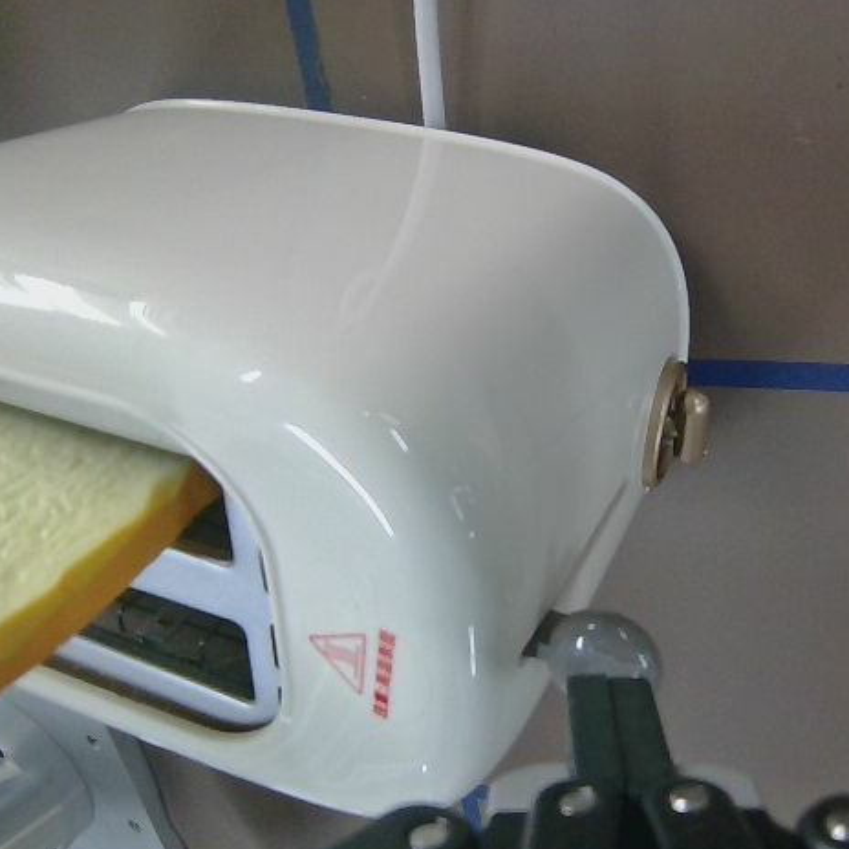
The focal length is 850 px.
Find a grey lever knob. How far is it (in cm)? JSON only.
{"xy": [595, 643], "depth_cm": 16.8}
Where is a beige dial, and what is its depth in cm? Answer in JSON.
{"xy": [674, 423], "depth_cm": 24.0}
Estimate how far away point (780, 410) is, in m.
0.291
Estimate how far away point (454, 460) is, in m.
0.155
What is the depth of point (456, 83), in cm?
27.7
